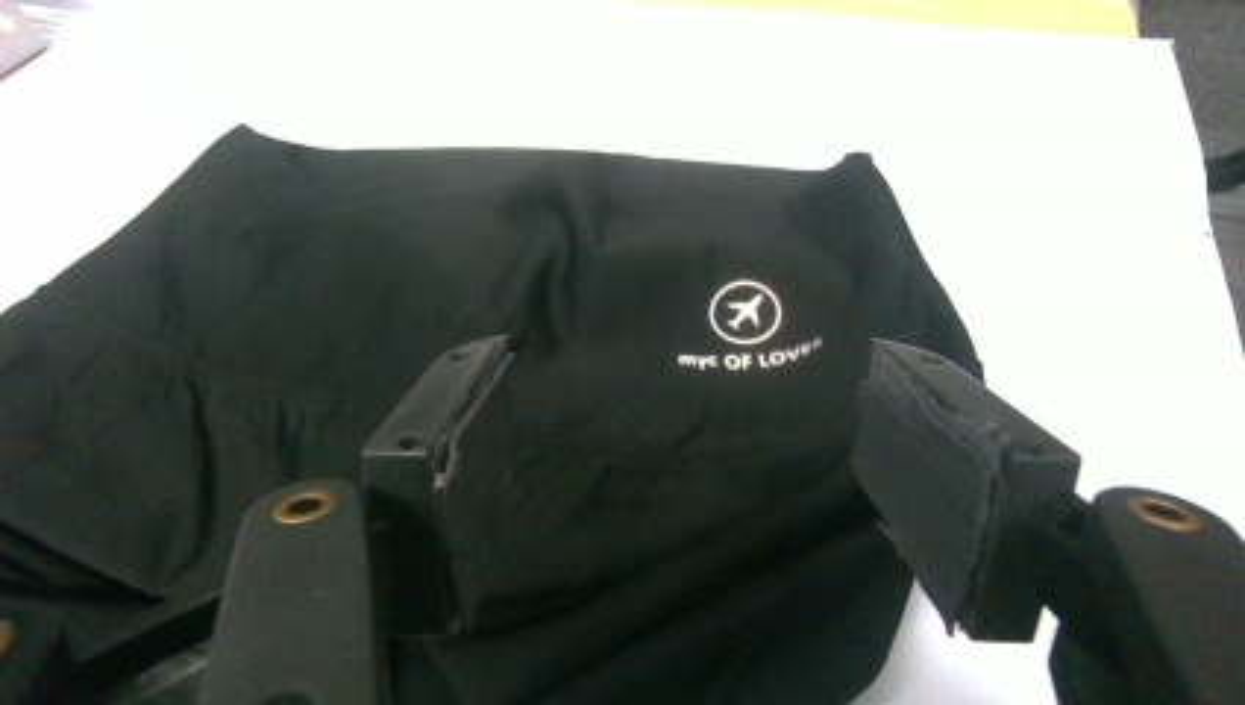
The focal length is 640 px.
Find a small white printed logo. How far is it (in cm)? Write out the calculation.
Location: (744, 306)
Edges: (720, 289), (768, 337)
Apparent size = sqrt((768 - 720)^2 + (337 - 289)^2) = 68 px
Physical size: about 2.3 cm
Distance from the camera = focal length * physical size / apparent size = 640 * 2.3 / 68 = 21.6 cm
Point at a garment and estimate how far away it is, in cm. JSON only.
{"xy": [688, 286], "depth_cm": 22.1}
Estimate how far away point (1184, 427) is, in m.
0.179
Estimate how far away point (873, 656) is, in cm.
16.1
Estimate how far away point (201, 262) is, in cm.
25.2
